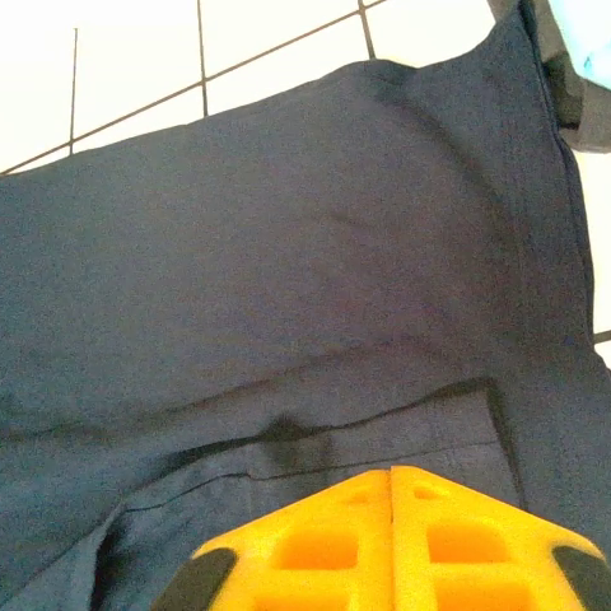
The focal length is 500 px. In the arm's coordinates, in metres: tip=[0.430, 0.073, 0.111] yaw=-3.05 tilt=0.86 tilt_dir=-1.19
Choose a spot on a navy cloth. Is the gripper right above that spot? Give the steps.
Navy cloth: pixel (248, 306)
Where the gripper would land: (479, 493)
Gap right in the picture ≈ -0.100 m
Gap up in the picture ≈ 0.084 m
Picture right, in the arm's axes = (cos(yaw), sin(yaw)) = (cos(-3.05), sin(-3.05)) = (-0.996, -0.091)
Picture up, in the arm's axes = (-sin(yaw), cos(yaw)) = (0.091, -0.996)
Move = gap right × picture right + gap up × picture up = -0.100 × (-0.996, -0.091) + 0.084 × (0.091, -0.996) = (0.107, -0.075) m
New position = tip + move = (0.430, 0.073) + (0.107, -0.075) = (0.537, -0.002) m
Distance to move = √(0.107² + (-0.075)²) = 0.131 m
Lined up (within 0.02 m)? 0.131 ≥ 0.02, so no
